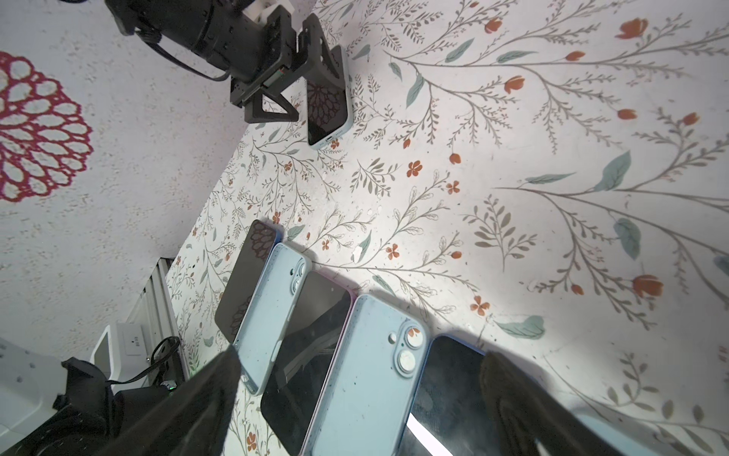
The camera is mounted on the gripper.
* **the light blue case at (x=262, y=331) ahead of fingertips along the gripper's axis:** 15.5 centimetres.
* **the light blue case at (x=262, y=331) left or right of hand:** Left.
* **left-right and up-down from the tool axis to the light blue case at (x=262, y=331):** Left: 11.7 centimetres, then down: 15.8 centimetres.
